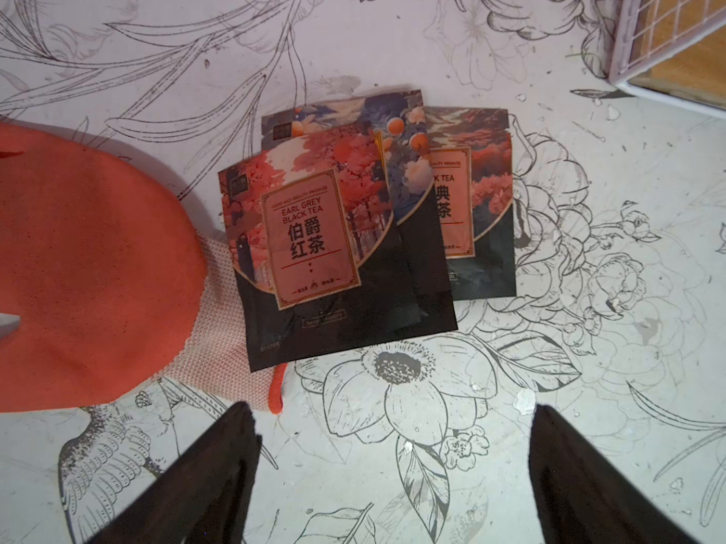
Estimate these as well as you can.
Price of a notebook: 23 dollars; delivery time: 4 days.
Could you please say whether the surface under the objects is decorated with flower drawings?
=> Yes, the surface is decorated with line drawings of flowers and leaves.
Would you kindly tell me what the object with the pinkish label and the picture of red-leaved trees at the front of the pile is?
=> It is a packet of Earl Grey black tea.
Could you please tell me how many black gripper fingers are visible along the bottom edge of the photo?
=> There are two black gripper fingers visible along the bottom edge.
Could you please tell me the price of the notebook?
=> 23 dollars
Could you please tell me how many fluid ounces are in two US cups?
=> There are 16 US fluid ounces in two US cups.
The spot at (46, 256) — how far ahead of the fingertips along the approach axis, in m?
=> Approximately 0.069 metres
